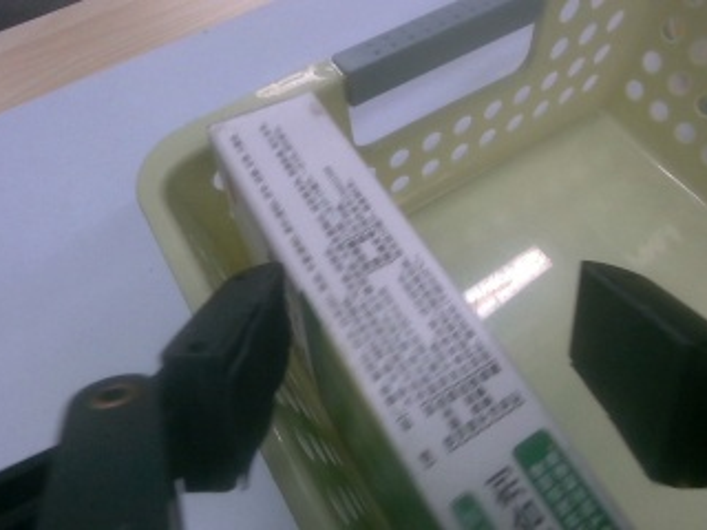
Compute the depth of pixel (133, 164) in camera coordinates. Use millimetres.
The estimated depth of pixel (133, 164) from the camera is 236 mm.
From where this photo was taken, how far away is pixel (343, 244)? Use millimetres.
Pixel (343, 244) lies at roughly 102 mm from the camera.
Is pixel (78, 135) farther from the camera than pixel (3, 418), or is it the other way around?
Checking pixel (78, 135) against pixel (3, 418), the farther from the camera turns out to be pixel (78, 135).
